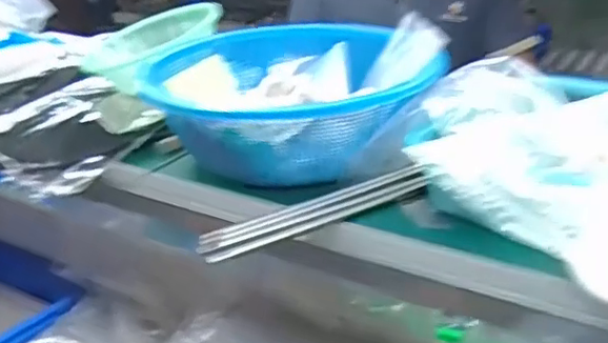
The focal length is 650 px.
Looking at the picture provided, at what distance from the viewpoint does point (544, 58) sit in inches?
96.89

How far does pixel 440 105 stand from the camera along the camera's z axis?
0.533 meters

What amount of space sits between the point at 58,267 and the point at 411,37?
643mm

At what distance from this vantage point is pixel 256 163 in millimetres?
546

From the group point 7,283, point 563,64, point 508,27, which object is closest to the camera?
point 7,283

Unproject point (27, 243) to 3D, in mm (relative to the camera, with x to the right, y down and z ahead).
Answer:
(-522, 136, 1222)

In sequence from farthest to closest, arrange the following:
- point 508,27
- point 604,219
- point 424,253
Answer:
point 508,27, point 424,253, point 604,219

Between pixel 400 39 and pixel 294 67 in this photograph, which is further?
pixel 294 67

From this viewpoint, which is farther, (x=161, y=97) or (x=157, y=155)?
(x=157, y=155)

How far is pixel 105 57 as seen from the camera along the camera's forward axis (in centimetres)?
84.2

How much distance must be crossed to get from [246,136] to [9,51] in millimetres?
534

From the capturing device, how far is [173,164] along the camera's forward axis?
625 mm

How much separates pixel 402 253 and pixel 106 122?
14.49 inches

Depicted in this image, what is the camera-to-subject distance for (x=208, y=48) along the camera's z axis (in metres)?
0.686

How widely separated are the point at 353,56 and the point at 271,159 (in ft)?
0.697

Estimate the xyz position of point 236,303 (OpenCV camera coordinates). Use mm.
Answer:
(-78, 152, 745)

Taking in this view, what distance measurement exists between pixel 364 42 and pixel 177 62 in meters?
0.205

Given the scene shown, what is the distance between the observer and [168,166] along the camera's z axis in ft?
2.043

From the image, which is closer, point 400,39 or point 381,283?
point 400,39

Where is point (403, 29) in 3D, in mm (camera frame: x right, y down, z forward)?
(101, -143, 654)

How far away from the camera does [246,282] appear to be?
748 mm

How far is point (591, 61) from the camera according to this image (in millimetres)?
2426

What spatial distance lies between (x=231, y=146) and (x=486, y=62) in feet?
0.831
